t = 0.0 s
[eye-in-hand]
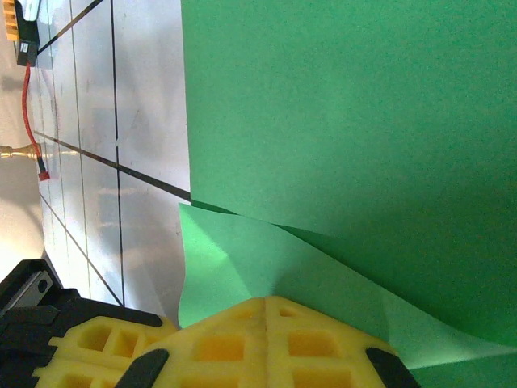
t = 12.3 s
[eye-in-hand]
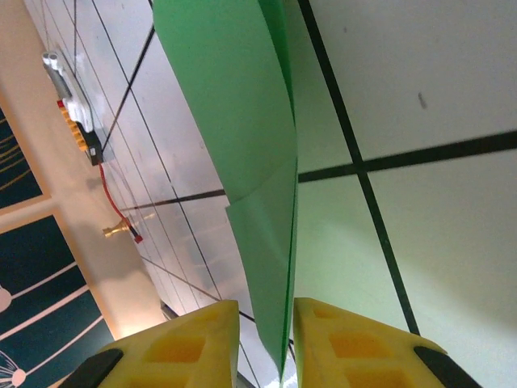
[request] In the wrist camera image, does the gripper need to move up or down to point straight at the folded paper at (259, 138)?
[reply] up
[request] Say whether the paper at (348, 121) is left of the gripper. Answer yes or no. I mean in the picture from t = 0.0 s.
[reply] No.
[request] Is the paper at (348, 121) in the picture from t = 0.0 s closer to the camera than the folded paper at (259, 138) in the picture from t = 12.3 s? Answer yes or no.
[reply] Yes.
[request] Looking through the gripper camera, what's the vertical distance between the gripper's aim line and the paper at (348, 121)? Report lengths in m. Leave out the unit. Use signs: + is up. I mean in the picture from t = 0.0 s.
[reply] 0.06
